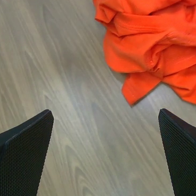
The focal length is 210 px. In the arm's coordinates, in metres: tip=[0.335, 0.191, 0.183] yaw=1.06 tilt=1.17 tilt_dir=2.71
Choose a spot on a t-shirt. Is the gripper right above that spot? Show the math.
T-shirt: pixel (180, 38)
Going straight down, the gripper lands at: (130, 132)
Error right in the image ≈ 0.072 m
Error up in the image ≈ 0.103 m
Image right, in the arm's axes = (cos(yaw), sin(yaw)) = (cos(1.06), sin(1.06)) = (0.489, 0.872)
Image up, in the arm's axes = (-sin(yaw), cos(yaw)) = (-0.872, 0.489)
Move = error right × image right + error up × image up = 0.072 × (0.489, 0.872) + 0.103 × (-0.872, 0.489) = (-0.055, 0.113) m
Goal = tip + move = (0.335, 0.191) + (-0.055, 0.113) = (0.280, 0.304) m
Distance to move = √((-0.055)² + 0.113²) = 0.126 m
Lined up (within 0.02 m)? 0.126 ≥ 0.02, so no
